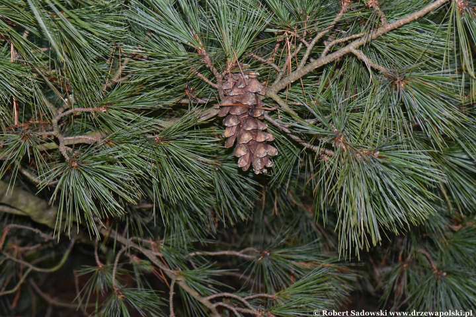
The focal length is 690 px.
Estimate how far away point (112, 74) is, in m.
0.711
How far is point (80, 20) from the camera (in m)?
0.631
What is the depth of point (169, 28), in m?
0.654
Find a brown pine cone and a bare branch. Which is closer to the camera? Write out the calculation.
Brown pine cone: pixel (246, 121), depth ≈ 66.0 cm
Bare branch: pixel (223, 253), depth ≈ 88.0 cm
Compare the depths: 66.0 < 88.0
Closer: brown pine cone
